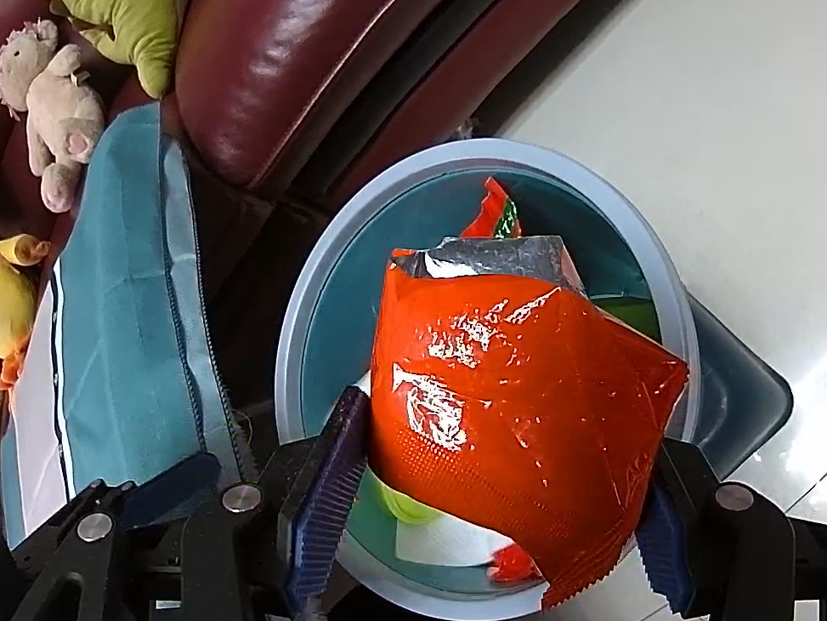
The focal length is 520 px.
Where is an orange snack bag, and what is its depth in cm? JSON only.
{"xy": [520, 400], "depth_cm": 9.2}
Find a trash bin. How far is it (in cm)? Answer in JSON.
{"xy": [325, 299], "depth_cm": 30.7}
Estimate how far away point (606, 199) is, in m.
0.212
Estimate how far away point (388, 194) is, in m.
0.285
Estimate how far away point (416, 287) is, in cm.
11.1
